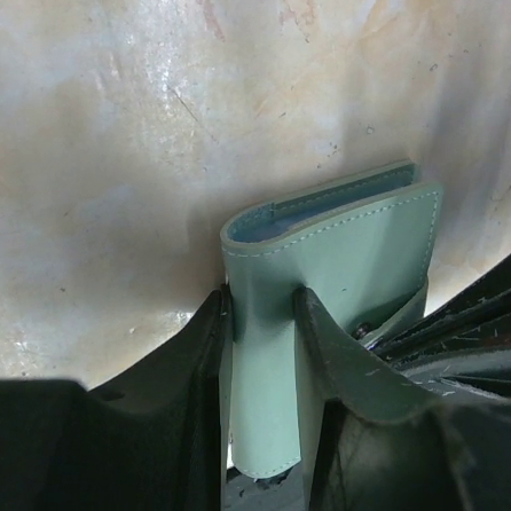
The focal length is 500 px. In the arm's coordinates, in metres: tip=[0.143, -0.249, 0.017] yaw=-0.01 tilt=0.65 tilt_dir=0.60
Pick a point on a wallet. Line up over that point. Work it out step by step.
Wallet: at (337, 238)
Going straight down, the gripper lands at: (262, 300)
Gap right in the image ≈ 0.020 m
Gap up in the image ≈ 0.019 m
Image right, in the arm's axes = (cos(yaw), sin(yaw)) = (cos(-0.01), sin(-0.01)) = (1.000, -0.010)
Image up, in the arm's axes = (-sin(yaw), cos(yaw)) = (0.010, 1.000)
Move = gap right × image right + gap up × image up = 0.020 × (1.000, -0.010) + 0.019 × (0.010, 1.000) = (0.020, 0.019) m
Target = tip + move = (0.143, -0.249) + (0.020, 0.019) = (0.163, -0.230) m
Distance to move = √(0.020² + 0.019²) = 0.028 m
Lined up to begin with (within 0.02 m)? 0.028 ≥ 0.02, so no
